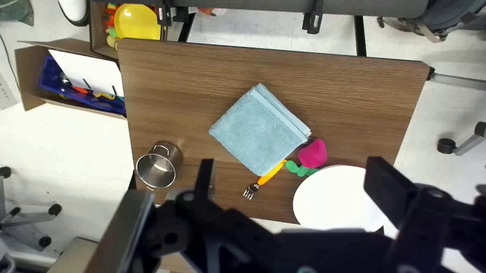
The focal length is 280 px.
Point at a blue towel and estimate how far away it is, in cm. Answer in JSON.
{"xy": [259, 131], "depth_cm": 61.6}
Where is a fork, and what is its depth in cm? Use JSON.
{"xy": [250, 192], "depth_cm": 72.3}
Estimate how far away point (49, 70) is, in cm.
119.5
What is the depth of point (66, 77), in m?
1.234
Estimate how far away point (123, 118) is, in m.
1.236
